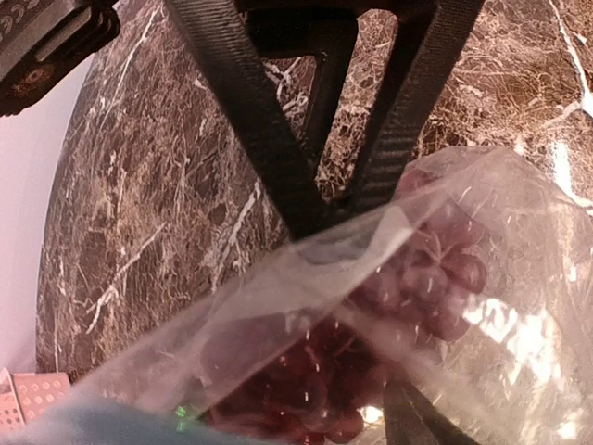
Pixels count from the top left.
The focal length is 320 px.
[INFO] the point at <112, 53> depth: 37cm
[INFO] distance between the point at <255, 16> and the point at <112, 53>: 40cm
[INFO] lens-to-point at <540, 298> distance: 13cm
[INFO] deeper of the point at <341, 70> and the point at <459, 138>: the point at <459, 138>
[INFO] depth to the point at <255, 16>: 10cm
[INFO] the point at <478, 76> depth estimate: 16cm
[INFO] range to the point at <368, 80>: 20cm
